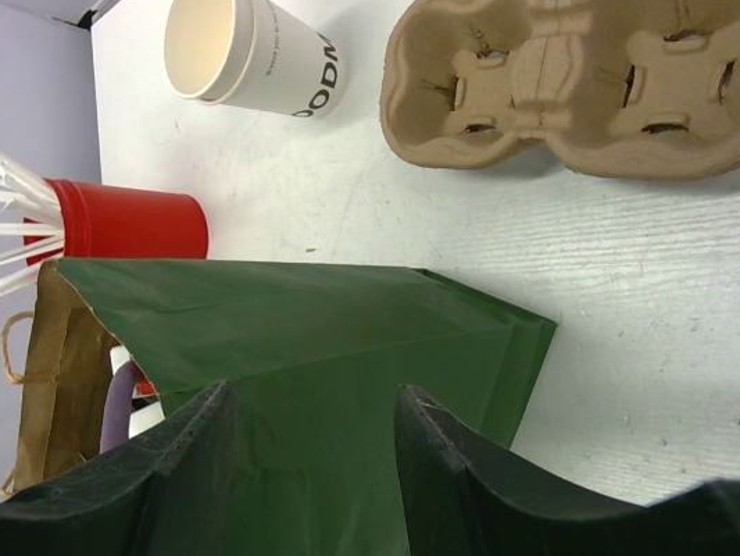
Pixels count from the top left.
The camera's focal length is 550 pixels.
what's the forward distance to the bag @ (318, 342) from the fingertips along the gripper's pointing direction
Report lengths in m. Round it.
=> Approx. 0.05 metres
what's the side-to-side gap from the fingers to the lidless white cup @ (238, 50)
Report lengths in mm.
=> Left: 53 millimetres
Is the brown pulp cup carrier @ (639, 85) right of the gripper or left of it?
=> Right
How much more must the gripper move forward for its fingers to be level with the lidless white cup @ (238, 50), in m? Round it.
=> Approx. 0.29 metres
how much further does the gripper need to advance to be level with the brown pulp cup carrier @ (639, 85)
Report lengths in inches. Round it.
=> Approx. 8 inches
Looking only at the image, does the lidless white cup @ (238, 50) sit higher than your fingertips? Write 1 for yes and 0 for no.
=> 1
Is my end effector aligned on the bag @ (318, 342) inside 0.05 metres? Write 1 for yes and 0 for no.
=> 1
